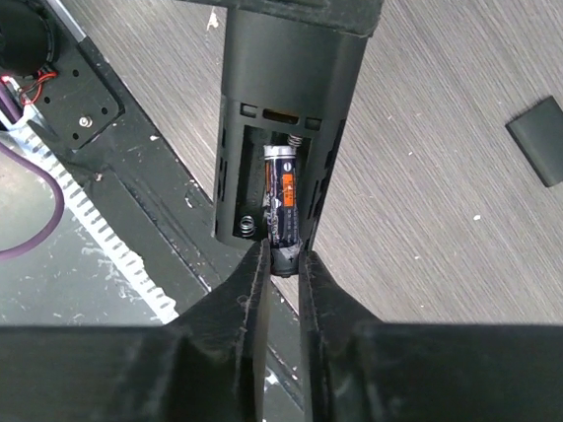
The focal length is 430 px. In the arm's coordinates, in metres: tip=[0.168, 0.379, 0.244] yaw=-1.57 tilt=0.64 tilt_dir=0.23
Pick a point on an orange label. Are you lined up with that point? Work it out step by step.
Orange label: pixel (289, 193)
Spot straight below the gripper: (334, 156)
Gap right in the image ≈ 0.002 m
Gap up in the image ≈ 0.023 m, ignoring height (the point only appears below the landing spot because of the viewpoint)
Image right, in the arm's axes = (cos(yaw), sin(yaw)) = (cos(-1.57), sin(-1.57)) = (0.001, -1.000)
Image up, in the arm's axes = (-sin(yaw), cos(yaw)) = (1.000, 0.001)
Move = gap right × image right + gap up × image up = 0.002 × (0.001, -1.000) + 0.023 × (1.000, 0.001) = (0.023, -0.002) m
Target = tip + move = (0.168, 0.379) + (0.023, -0.002) = (0.191, 0.377) m
Distance to move = √(0.023² + (-0.002)²) = 0.023 m
Lined up (within 0.02 m)? 0.023 ≥ 0.02, so no
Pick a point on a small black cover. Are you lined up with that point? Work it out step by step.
Small black cover: pixel (541, 130)
Spot straight below the gripper: (334, 156)
Gap right in the image ≈ 0.162 m
Gap up in the image ≈ 0.027 m
Image right, in the arm's axes = (cos(yaw), sin(yaw)) = (cos(-1.57), sin(-1.57)) = (0.001, -1.000)
Image up, in the arm's axes = (-sin(yaw), cos(yaw)) = (1.000, 0.001)
Move = gap right × image right + gap up × image up = 0.162 × (0.001, -1.000) + 0.027 × (1.000, 0.001) = (0.027, -0.162) m
Target = tip + move = (0.168, 0.379) + (0.027, -0.162) = (0.195, 0.217) m
Distance to move = √(0.027² + (-0.162)²) = 0.164 m
Lined up (within 0.02 m)? 0.164 ≥ 0.02, so no
